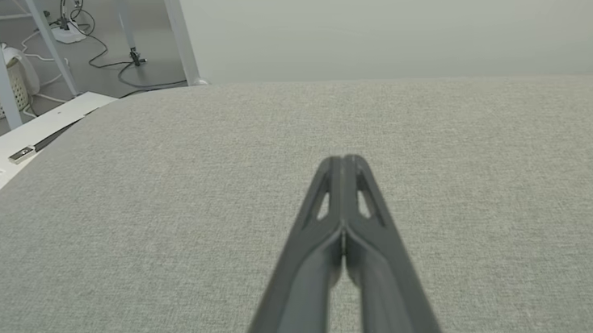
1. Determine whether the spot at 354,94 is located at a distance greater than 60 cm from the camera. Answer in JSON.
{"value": false}
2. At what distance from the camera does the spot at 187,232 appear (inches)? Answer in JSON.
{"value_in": 10.7}
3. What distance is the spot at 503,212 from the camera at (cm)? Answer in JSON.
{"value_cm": 24.8}
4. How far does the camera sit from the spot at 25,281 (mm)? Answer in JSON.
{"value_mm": 260}
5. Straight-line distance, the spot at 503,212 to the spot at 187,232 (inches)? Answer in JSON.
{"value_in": 8.2}
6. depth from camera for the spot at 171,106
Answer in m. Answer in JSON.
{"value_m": 0.427}
